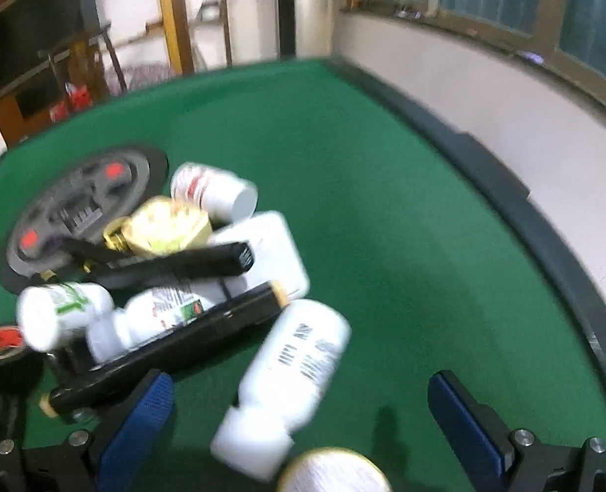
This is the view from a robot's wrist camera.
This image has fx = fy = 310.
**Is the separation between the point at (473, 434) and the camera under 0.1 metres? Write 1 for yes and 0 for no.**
1

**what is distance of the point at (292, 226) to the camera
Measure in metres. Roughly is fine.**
approx. 0.22 metres

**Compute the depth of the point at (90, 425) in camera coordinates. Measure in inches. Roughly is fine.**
approx. 4 inches

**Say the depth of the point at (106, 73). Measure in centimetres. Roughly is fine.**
approx. 126 centimetres

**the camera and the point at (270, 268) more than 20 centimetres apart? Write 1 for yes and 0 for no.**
0

